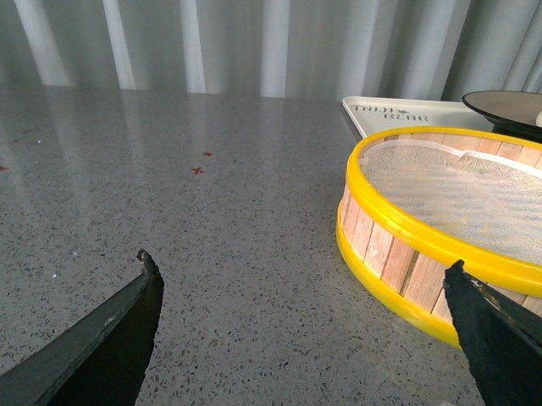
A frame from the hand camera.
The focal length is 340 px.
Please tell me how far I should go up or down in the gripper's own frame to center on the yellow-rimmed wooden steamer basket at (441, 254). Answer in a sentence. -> The up/down offset of the yellow-rimmed wooden steamer basket at (441, 254) from the tool axis, in the gripper's own frame, is 4.7cm down.
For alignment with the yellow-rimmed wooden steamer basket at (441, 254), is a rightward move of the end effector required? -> yes
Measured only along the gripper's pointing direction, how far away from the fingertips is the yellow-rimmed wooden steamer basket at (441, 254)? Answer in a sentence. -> The approach depth from the fingertips to the yellow-rimmed wooden steamer basket at (441, 254) is about 6.8cm.
